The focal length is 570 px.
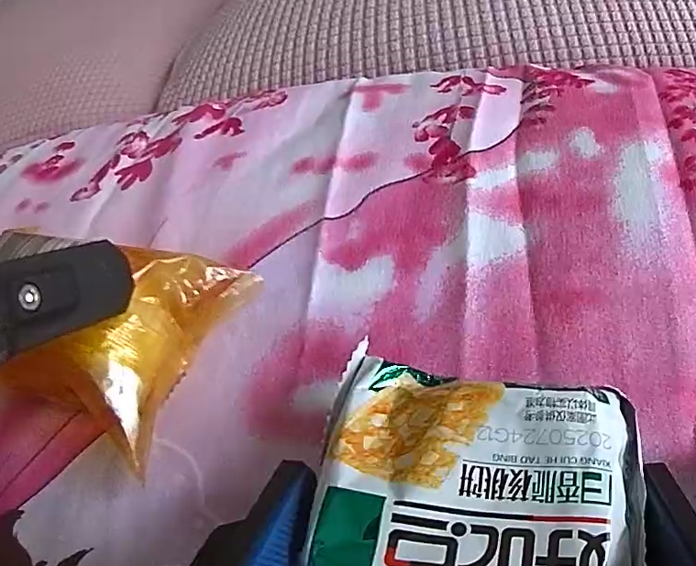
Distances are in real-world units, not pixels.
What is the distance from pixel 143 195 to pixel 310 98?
0.275 ft

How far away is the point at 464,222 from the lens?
171 millimetres

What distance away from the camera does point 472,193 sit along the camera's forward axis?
17.9 centimetres

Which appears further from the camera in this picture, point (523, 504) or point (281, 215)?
point (281, 215)

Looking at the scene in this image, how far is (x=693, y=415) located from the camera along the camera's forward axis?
11.5 cm

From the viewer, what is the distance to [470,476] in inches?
3.85

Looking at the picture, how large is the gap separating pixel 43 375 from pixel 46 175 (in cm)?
15.7

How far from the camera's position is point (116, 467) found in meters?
0.15

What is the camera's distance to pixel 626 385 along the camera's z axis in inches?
4.91

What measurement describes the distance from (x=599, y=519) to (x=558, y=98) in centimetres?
17.0

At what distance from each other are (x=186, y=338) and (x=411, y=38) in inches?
7.59

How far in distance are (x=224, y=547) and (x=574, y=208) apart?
138 millimetres

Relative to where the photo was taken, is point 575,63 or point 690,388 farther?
point 575,63

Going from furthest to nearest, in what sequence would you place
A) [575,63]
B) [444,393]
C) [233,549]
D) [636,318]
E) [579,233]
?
[575,63]
[579,233]
[636,318]
[444,393]
[233,549]

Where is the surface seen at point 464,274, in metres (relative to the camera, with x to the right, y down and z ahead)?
(0.033, -0.002, 0.158)

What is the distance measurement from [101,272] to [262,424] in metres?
0.06

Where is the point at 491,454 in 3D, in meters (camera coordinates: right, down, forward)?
(0.026, 0.032, 0.100)

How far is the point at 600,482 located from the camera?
90 mm

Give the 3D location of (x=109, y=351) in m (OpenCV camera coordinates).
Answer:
(-0.060, 0.016, 0.132)

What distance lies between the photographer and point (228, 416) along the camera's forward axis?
0.489 feet

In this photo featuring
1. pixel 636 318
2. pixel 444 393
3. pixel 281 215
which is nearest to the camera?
pixel 444 393

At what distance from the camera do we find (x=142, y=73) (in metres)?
0.39

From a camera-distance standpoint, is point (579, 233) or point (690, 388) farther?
point (579, 233)
